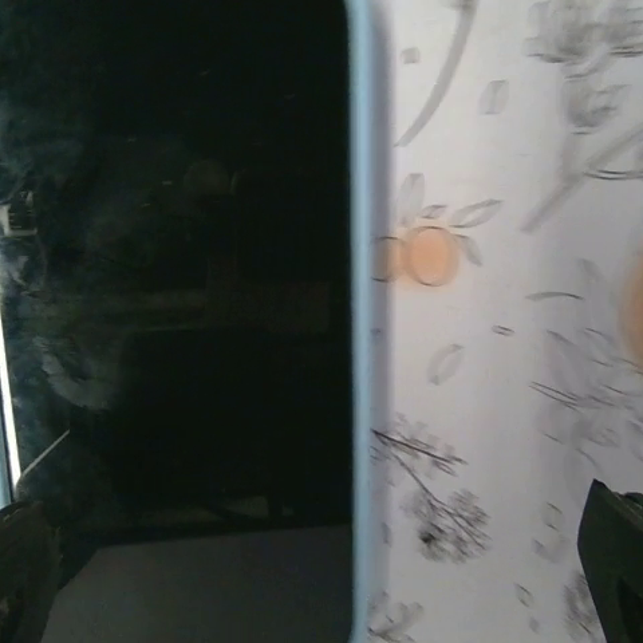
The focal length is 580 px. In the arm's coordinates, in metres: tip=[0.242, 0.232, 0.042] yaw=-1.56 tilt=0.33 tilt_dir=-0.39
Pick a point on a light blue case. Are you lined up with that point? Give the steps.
Light blue case: pixel (365, 93)
Where the gripper would land: (312, 458)
Gap right in the picture ≈ 0.012 m
Gap up in the picture ≈ 0.078 m
Picture right, in the arm's axes = (cos(yaw), sin(yaw)) = (cos(-1.56), sin(-1.56)) = (0.011, -1.000)
Picture up, in the arm's axes = (-sin(yaw), cos(yaw)) = (1.000, 0.011)
Move = gap right · picture right + gap up · picture up = 0.012 · (0.011, -1.000) + 0.078 · (1.000, 0.011) = (0.078, -0.011) m
Target = tip + move = (0.242, 0.232) + (0.078, -0.011) = (0.320, 0.221) m
Length of the move = √(0.078² + (-0.011)²) = 0.079 m
Lined up (within 0.02 m)? 0.079 ≥ 0.02, so no
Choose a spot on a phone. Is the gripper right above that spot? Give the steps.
Phone: pixel (164, 123)
Where the gripper would land: (312, 458)
Gap right in the picture ≈ -0.028 m
Gap up in the picture ≈ 0.072 m
Picture right, in the arm's axes = (cos(yaw), sin(yaw)) = (cos(-1.56), sin(-1.56)) = (0.011, -1.000)
Picture up, in the arm's axes = (-sin(yaw), cos(yaw)) = (1.000, 0.011)
Move = gap right · picture right + gap up · picture up = -0.028 · (0.011, -1.000) + 0.072 · (1.000, 0.011) = (0.072, 0.029) m
Target = tip + move = (0.242, 0.232) + (0.072, 0.029) = (0.314, 0.261) m
Length of the move = √(0.072² + 0.029²) = 0.078 m
Lined up (within 0.02 m)? 0.078 ≥ 0.02, so no
